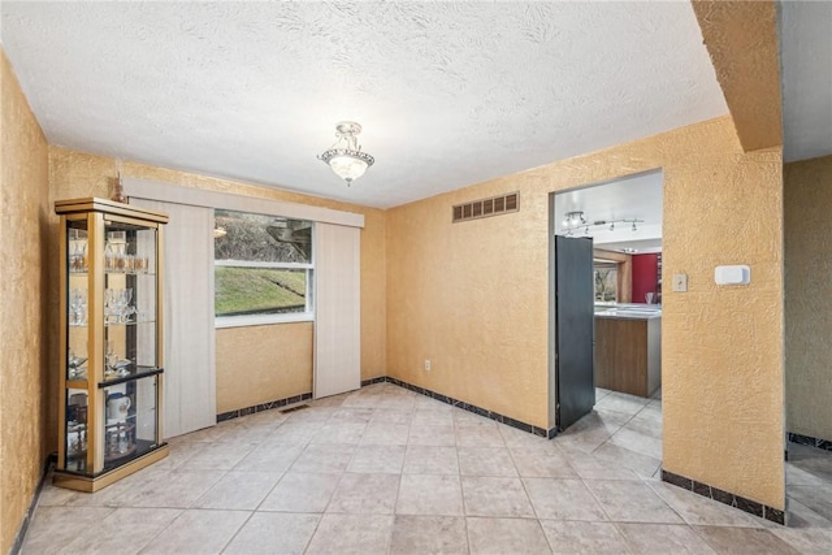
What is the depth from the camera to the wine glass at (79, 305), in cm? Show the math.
Edges: (78, 289), (78, 325)
Real size across the line of sight ≈ 25.4 cm
Size in the image = 325 - 289 = 36 px
Focal length ≈ 350 px
Depth = focal length · real size / size in the image = 350 · 25.4 / 36 = 246.9 cm
